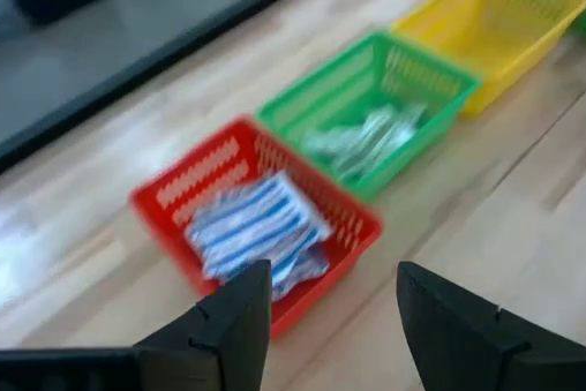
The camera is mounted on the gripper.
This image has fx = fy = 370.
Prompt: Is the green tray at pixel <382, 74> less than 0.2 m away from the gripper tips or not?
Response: No

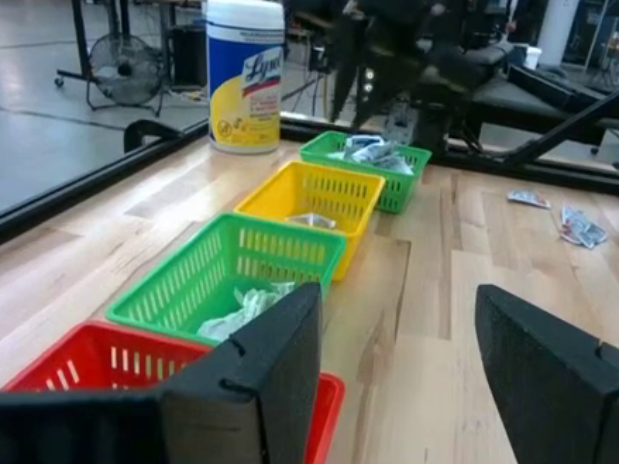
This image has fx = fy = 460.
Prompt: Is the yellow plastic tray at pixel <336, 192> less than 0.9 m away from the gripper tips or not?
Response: Yes

